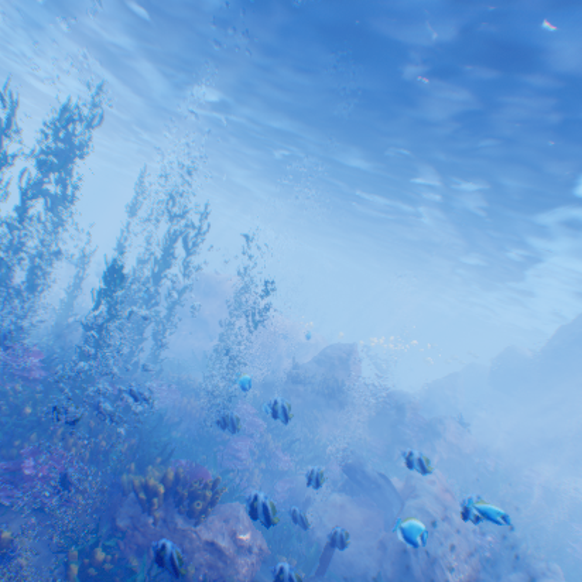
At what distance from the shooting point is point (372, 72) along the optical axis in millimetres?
14577

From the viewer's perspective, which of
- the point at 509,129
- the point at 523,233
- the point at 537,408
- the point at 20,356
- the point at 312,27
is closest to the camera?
the point at 20,356

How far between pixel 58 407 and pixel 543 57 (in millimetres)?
12352

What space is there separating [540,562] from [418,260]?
98.3 ft

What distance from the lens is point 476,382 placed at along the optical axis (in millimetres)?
39509

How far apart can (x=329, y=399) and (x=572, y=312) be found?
26971 mm

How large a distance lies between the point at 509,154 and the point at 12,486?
17.0 m

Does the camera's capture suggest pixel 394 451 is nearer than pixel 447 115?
No

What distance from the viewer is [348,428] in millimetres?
19831

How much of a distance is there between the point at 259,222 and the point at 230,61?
125 feet

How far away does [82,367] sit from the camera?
39.9ft

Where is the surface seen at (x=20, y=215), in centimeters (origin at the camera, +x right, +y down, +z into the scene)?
(-685, -183, 1143)

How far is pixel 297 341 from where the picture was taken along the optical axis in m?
30.6

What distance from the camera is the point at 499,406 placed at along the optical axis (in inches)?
1288

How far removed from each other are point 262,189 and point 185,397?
23.7 meters

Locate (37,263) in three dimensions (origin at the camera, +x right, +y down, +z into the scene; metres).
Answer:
(-7.05, -0.69, 12.38)

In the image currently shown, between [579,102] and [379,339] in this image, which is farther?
[379,339]

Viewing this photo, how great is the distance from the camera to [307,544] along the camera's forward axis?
36.1 feet

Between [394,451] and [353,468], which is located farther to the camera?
[394,451]

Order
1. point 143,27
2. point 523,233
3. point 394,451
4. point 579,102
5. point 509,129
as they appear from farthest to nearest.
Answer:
point 523,233
point 394,451
point 143,27
point 509,129
point 579,102

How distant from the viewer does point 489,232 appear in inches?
993

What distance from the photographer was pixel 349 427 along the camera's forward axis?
1981cm

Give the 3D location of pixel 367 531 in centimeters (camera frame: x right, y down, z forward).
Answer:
(216, 684, 1206)
